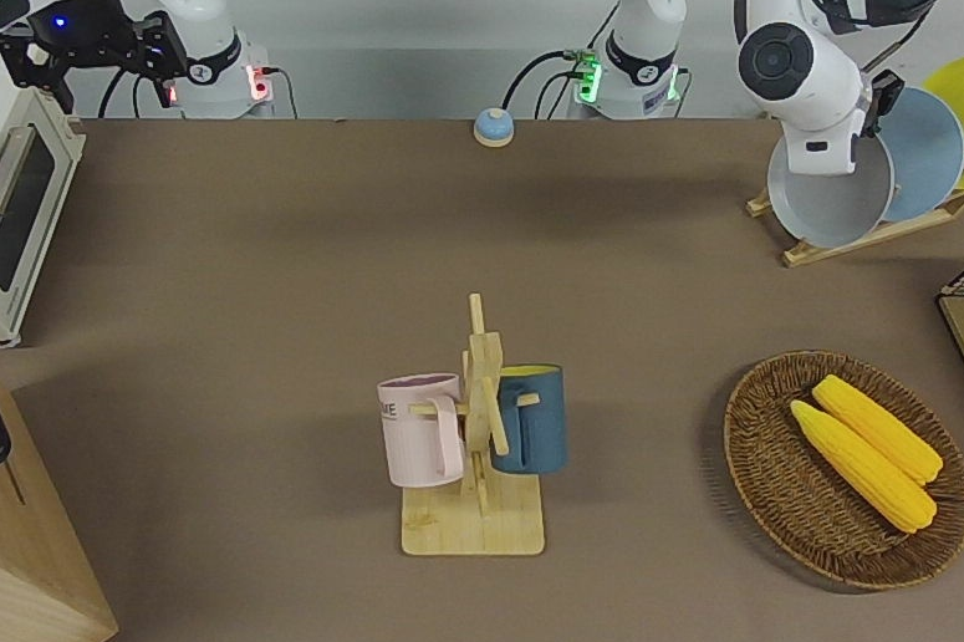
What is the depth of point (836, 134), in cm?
81.8
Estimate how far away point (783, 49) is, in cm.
71.9
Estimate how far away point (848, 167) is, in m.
0.822
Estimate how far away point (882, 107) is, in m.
0.931
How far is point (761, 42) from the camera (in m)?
0.731
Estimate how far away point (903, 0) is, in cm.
69.8
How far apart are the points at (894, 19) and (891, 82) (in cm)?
20.1
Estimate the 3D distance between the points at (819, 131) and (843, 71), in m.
0.093
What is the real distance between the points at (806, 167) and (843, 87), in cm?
11.4
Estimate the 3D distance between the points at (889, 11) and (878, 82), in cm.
20.8
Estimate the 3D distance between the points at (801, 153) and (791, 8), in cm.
17.9
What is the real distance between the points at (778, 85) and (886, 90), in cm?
27.4
